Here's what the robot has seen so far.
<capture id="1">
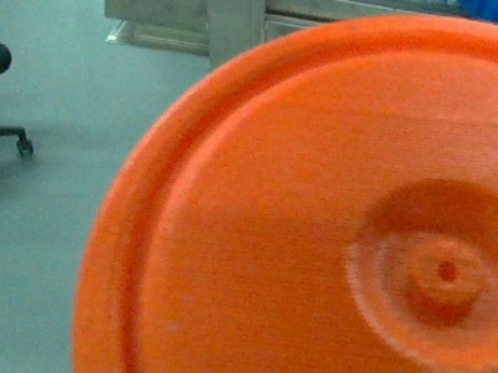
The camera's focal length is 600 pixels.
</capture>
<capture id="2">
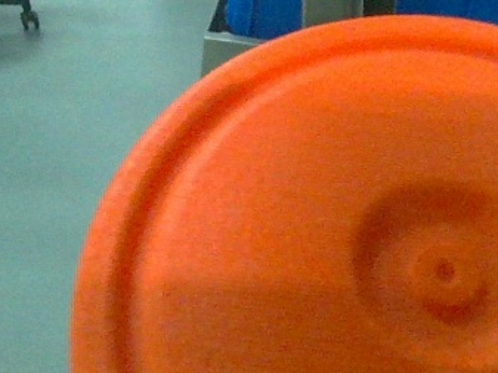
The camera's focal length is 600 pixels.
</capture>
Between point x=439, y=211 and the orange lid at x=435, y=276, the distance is 9 mm.
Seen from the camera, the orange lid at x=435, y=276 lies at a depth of 72 mm.
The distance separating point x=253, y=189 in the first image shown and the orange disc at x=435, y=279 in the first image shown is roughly 26 mm.
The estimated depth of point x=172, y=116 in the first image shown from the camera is 86 mm.
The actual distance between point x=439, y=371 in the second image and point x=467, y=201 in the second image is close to 22 mm.
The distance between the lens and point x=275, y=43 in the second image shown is 84 mm.
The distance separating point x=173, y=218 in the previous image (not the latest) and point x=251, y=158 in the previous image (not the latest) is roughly 13 mm.
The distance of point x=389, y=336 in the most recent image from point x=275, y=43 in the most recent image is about 43 mm.
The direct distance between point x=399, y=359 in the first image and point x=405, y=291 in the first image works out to 8 mm.
